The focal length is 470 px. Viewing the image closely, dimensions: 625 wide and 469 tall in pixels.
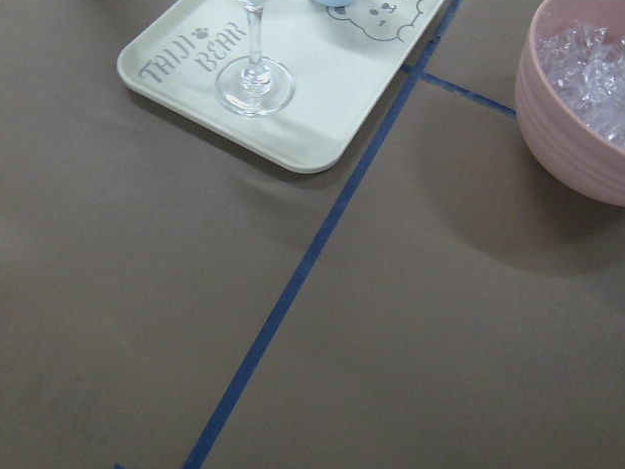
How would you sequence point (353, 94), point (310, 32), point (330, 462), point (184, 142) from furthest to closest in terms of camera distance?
point (310, 32)
point (353, 94)
point (184, 142)
point (330, 462)

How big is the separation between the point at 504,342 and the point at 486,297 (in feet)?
0.114

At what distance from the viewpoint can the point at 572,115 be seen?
30.9cm

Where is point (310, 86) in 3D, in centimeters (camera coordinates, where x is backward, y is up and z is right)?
(-43.2, 13.6, -0.1)

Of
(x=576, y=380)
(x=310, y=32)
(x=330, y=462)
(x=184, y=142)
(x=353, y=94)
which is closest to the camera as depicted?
(x=330, y=462)

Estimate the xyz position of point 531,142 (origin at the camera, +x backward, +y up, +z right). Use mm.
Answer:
(-367, 72, 171)

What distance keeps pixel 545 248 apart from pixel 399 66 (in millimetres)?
208

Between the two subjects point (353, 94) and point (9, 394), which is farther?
point (353, 94)

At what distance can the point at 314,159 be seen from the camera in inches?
15.52

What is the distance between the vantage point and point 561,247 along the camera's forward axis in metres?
0.373

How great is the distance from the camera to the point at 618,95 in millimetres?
373

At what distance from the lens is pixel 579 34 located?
40.1 cm

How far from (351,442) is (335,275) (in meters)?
0.114

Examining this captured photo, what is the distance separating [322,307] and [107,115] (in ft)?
0.816

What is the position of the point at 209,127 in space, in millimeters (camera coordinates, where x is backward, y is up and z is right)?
(-395, 90, -87)

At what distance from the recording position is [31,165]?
376 millimetres

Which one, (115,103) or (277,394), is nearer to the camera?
(277,394)

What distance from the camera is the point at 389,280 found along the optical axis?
0.350 m

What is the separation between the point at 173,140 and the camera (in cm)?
39.6

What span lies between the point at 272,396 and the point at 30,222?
0.224m

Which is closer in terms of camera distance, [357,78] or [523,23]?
[357,78]

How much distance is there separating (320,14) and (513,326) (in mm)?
349

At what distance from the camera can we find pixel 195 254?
35.0 centimetres
